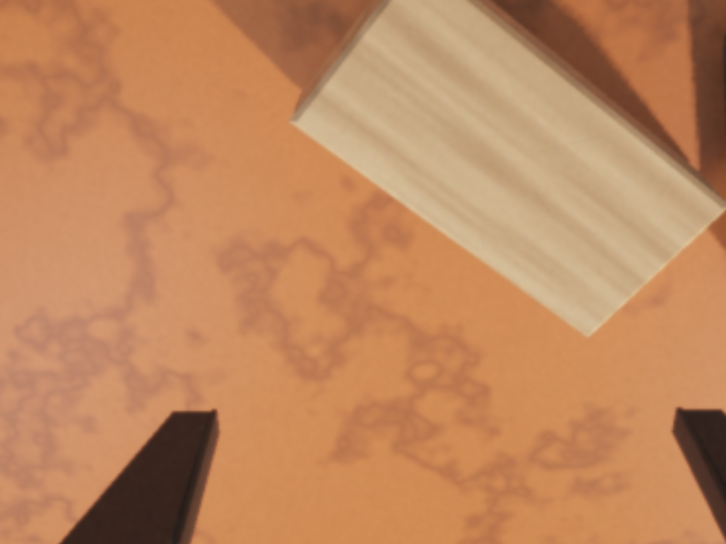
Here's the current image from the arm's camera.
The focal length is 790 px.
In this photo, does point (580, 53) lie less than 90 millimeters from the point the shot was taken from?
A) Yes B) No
B) No

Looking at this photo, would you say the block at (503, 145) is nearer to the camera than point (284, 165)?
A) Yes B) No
A) Yes

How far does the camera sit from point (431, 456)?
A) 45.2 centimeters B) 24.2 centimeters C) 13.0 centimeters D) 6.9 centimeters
B) 24.2 centimeters

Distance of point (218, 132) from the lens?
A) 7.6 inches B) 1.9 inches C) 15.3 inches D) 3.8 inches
A) 7.6 inches

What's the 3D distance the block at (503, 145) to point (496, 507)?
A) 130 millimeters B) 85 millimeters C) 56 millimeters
A) 130 millimeters

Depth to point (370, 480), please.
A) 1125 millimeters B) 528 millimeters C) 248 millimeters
C) 248 millimeters

